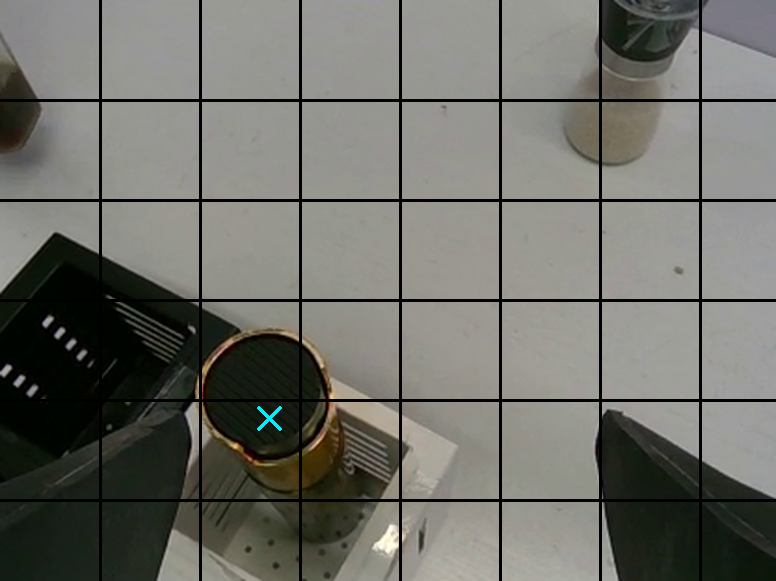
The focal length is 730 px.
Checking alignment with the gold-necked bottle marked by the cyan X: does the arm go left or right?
Left.

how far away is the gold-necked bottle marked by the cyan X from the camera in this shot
9.2 inches.

